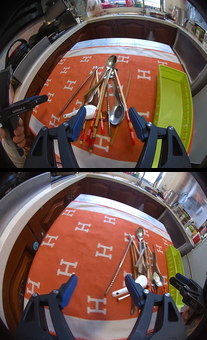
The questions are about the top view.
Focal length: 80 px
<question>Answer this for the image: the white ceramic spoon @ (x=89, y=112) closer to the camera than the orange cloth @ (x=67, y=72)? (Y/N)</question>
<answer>Y</answer>
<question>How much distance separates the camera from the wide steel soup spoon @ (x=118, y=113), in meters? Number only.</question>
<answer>0.190</answer>
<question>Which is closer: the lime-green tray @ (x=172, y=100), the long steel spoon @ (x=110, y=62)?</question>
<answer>lime-green tray</answer>
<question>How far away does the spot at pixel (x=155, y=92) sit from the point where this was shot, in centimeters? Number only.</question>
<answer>20.8</answer>
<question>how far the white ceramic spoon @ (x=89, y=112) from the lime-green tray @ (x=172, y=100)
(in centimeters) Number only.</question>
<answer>24.9</answer>
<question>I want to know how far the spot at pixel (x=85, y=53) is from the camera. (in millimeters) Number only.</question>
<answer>385</answer>
